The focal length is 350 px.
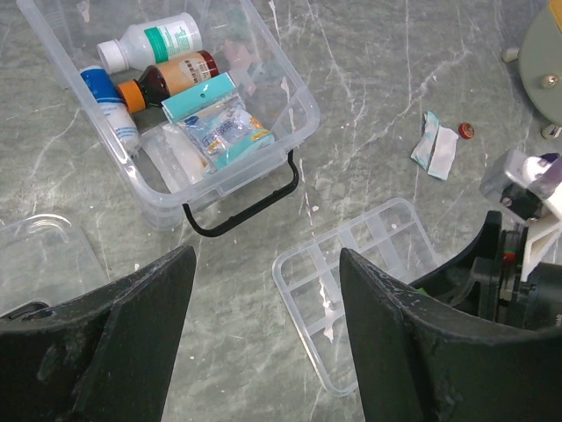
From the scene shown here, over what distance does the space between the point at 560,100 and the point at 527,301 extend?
49.6 centimetres

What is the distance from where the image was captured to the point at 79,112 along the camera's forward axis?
0.344m

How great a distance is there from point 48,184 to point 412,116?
0.463 meters

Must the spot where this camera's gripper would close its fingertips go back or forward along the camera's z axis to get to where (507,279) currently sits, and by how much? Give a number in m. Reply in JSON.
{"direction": "forward", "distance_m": 0.081}

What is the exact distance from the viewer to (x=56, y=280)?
11.97 inches

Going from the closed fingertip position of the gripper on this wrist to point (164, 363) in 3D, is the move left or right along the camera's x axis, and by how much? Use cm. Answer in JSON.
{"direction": "left", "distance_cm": 3.9}

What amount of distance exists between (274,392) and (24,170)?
0.322 metres

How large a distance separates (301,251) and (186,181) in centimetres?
14.8

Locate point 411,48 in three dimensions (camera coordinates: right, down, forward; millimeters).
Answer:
(206, -258, 535)

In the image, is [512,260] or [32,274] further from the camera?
[32,274]

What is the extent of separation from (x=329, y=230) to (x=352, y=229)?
3.2 cm

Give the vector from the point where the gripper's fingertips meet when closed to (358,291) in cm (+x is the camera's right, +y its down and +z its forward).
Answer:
(2.4, 0.6, -3.9)

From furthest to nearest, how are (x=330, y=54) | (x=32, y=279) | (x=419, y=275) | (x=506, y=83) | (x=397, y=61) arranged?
(x=506, y=83) → (x=397, y=61) → (x=330, y=54) → (x=419, y=275) → (x=32, y=279)

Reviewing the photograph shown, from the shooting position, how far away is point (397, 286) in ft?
0.324

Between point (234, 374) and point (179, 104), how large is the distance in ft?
0.891

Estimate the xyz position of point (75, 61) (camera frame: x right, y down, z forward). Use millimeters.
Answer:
(-213, -158, 354)

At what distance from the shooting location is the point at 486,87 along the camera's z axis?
0.576 metres

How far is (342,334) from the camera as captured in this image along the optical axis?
0.385 meters

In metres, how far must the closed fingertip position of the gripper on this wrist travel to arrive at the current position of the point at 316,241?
0.255

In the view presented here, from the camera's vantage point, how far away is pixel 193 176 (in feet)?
1.166

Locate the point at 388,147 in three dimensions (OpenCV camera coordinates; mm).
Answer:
(149, -91, 471)

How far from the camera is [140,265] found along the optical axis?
33.1 cm

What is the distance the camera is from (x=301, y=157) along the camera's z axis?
421 mm

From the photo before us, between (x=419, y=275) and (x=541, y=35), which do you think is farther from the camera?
(x=541, y=35)

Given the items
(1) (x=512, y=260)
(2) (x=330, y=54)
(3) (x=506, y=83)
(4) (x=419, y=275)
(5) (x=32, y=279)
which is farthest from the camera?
(3) (x=506, y=83)

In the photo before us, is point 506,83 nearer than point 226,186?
No

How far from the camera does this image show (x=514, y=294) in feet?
0.732
